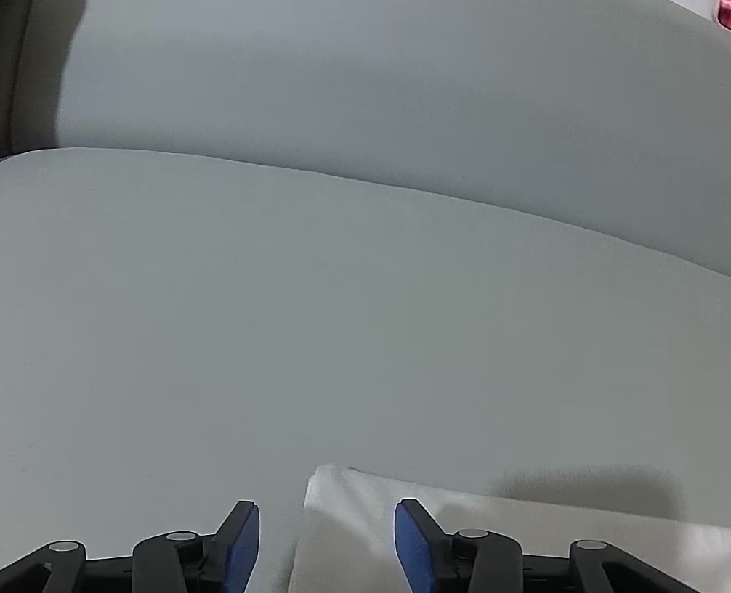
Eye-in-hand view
I want to know how far the grey sofa seat at 256,323 is from the camera. (in cm) Write numbers in words.

twenty-nine centimetres

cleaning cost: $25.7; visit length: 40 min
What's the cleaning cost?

$25.7

Give the depth of the surface at 518,160 relative to the camera. (in cm) Write numbers in words.

forty-four centimetres

please estimate depth for the point at 716,565
(in cm) Write numbers in words.

nineteen centimetres

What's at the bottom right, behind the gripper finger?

A piece of white fabric

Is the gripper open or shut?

The gripper is open.

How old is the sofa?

Can't tell from the photo

In this picture, how far from the camera is the surface at 663,311, in cm? Write numbers in words.

thirty-six centimetres

